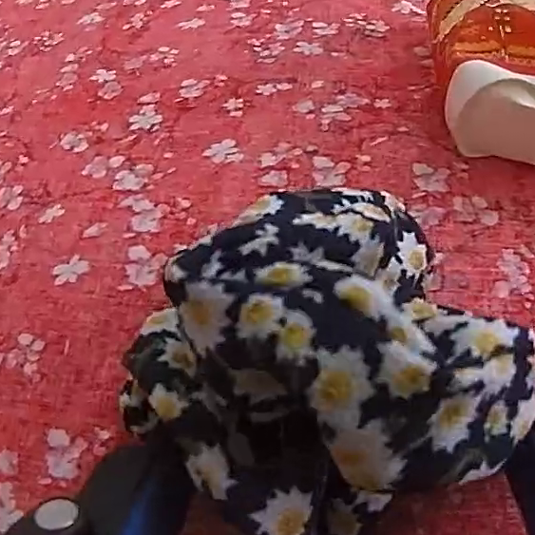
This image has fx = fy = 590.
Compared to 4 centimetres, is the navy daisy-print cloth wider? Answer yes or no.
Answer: Yes.
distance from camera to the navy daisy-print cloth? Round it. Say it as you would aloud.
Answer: Eight centimetres.
